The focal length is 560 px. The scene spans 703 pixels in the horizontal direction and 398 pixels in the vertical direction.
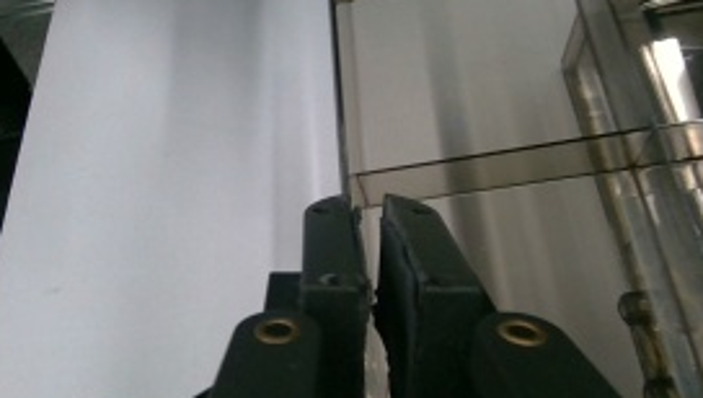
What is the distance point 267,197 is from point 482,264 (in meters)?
0.087

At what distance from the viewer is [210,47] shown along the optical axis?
0.268 m

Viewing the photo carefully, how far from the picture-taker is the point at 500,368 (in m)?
0.065

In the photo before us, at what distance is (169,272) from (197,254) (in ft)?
0.044

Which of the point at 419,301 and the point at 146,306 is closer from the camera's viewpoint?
the point at 419,301

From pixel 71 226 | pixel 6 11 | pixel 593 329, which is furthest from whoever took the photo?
pixel 6 11

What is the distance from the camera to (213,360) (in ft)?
0.660

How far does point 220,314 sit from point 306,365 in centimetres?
15.5

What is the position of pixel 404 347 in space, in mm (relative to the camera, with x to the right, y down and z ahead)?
(7, 21, 81)

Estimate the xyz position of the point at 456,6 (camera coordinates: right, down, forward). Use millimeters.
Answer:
(47, -87, 258)

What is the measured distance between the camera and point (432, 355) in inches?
3.06

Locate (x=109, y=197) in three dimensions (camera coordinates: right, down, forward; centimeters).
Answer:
(-10.6, -0.1, 23.8)

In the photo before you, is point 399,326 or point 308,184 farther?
point 308,184

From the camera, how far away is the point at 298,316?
7.0cm

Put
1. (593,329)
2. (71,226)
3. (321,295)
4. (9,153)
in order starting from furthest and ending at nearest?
(9,153) → (71,226) → (593,329) → (321,295)

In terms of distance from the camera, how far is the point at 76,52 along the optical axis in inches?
10.99

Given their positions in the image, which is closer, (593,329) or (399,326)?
(399,326)

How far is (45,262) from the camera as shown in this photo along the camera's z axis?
0.228 m

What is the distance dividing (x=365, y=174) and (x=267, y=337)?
15.7 centimetres

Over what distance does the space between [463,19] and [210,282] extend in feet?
0.520

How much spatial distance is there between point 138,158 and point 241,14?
8.9 centimetres

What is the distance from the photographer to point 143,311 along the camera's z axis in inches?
8.38

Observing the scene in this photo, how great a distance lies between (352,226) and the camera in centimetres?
9.6
